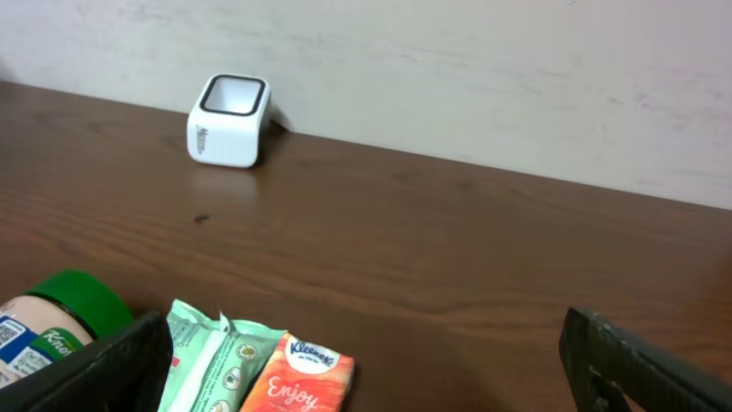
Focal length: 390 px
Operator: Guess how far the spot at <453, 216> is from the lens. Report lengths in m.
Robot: roughly 0.464 m
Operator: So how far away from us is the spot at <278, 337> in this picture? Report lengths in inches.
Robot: roughly 10.2 in
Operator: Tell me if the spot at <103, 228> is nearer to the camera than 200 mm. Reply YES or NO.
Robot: NO
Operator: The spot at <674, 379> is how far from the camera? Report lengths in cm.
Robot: roughly 6.4 cm
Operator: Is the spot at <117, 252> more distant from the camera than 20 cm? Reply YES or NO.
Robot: YES
